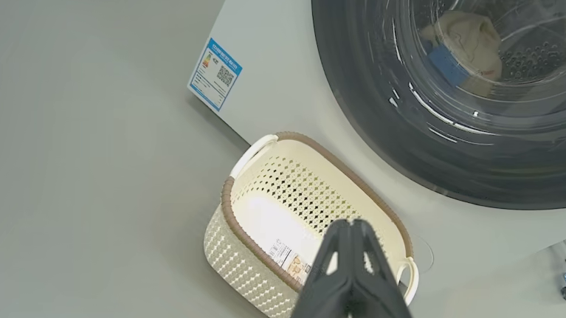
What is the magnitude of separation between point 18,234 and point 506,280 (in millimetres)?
1018

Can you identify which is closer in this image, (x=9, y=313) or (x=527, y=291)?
(x=9, y=313)

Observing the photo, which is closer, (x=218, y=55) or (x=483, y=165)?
(x=483, y=165)

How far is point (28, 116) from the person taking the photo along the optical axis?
1.710ft

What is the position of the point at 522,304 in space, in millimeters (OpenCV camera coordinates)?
(639, 392, 843)

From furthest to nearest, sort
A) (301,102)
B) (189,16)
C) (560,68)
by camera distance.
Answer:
1. (189,16)
2. (301,102)
3. (560,68)

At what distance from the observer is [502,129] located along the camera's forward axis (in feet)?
1.395

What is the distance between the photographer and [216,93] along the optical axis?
0.621 m

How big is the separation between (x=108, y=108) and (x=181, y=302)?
1.013ft

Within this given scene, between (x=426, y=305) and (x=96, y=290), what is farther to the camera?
(x=426, y=305)

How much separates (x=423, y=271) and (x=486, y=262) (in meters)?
0.112

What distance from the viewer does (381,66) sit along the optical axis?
1.419 feet

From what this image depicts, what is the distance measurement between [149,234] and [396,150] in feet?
1.127

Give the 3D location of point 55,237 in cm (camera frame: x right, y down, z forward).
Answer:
(-25.7, 9.1, 45.0)

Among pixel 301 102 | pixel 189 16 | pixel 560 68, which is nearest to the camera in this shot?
pixel 560 68

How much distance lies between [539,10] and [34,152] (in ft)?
2.104

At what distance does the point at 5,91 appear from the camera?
0.526 meters

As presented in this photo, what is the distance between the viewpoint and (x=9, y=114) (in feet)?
1.679

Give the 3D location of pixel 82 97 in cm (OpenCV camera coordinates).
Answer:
(-28.7, -8.9, 57.6)

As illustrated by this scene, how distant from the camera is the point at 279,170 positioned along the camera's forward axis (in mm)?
586

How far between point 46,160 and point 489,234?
2.007 feet

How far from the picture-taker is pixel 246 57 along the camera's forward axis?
555 millimetres

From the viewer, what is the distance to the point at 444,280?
1.888 ft
